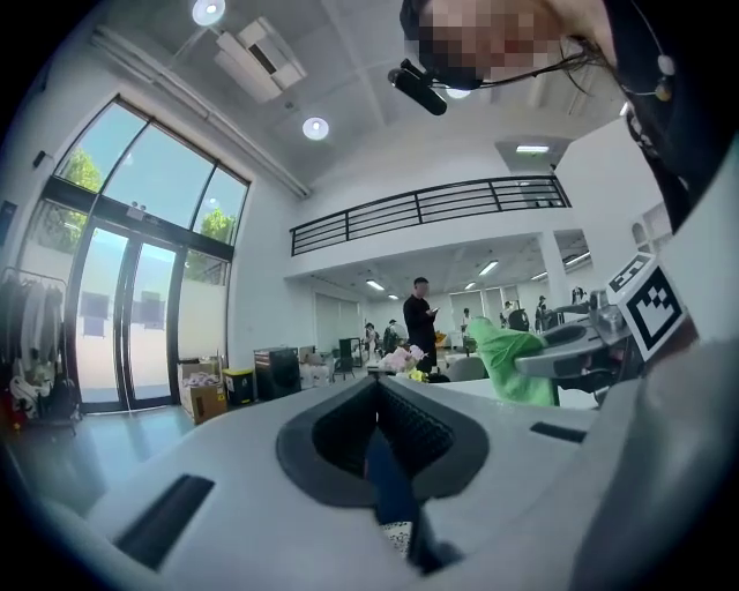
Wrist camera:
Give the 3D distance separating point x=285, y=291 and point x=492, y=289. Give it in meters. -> 7.233 meters
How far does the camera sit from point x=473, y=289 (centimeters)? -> 630.6 centimeters
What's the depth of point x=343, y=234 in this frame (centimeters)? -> 348.9 centimeters
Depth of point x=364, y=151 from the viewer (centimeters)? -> 364.4 centimeters
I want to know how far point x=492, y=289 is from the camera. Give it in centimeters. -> 618.6 centimeters
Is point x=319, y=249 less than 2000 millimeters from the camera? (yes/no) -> no
